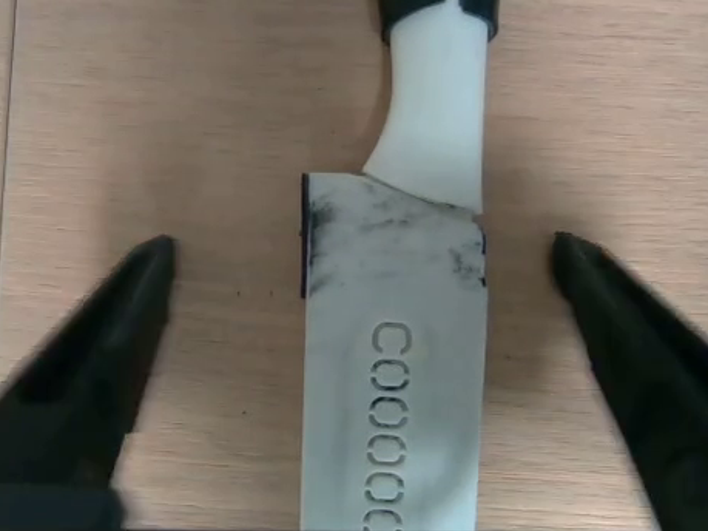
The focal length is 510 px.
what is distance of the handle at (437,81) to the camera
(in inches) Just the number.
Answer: 4.9
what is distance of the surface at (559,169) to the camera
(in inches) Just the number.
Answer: 5.6
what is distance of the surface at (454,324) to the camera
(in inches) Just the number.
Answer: 4.7
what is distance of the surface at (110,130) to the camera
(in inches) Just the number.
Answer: 5.4
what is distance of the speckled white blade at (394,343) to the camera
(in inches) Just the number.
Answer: 4.7
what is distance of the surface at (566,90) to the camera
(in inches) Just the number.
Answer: 5.6
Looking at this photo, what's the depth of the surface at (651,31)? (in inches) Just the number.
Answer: 5.7
